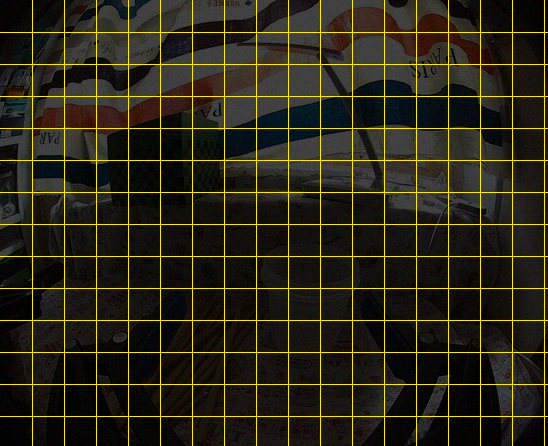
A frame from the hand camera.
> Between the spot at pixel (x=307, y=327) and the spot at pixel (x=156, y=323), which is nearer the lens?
The closer one is the spot at pixel (x=156, y=323).
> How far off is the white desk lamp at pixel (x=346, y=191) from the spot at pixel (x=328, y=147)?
Approximately 5.0 inches.
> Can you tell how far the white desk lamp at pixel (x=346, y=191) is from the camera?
10.5 inches, roughly.
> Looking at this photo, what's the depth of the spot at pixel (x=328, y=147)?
Somewhere near 13.7 inches.
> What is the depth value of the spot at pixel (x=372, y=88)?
About 8.5 inches from the camera.
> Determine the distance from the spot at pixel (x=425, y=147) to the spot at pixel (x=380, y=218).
6.3 inches
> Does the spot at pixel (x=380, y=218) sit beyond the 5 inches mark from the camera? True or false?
true
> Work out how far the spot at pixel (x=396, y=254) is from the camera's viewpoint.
10.7 inches, roughly.
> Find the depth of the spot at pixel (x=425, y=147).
About 10.2 inches from the camera.
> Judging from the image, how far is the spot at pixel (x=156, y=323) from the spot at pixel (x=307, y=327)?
I get 5.7 inches.
